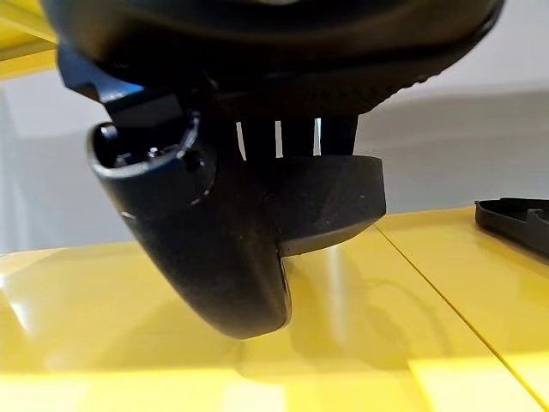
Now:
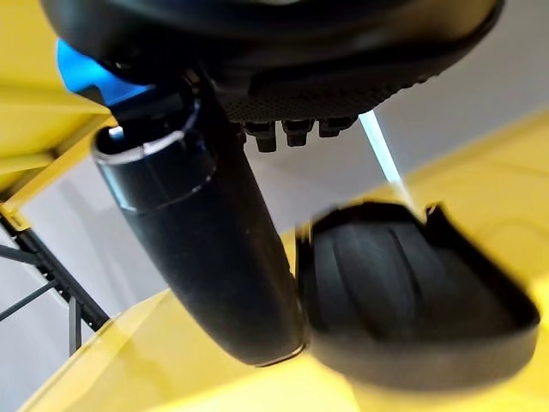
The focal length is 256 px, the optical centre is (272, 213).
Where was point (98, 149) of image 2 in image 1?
on the gripper
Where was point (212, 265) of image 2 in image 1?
on the gripper
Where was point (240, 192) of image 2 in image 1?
on the gripper
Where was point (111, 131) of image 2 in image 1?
on the gripper
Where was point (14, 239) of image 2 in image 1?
out of view
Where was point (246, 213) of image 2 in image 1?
on the gripper
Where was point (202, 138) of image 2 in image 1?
on the gripper
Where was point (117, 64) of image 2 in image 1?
on the gripper
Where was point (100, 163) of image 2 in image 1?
on the gripper
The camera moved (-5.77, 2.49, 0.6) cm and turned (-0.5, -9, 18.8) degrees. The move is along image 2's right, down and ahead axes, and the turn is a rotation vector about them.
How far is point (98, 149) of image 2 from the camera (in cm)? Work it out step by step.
In image 1: it moves with the camera, so can't triangulate
Depth ≈ 5.8 cm
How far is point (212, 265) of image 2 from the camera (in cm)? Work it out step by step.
In image 1: it moves with the camera, so can't triangulate
Depth ≈ 6.7 cm
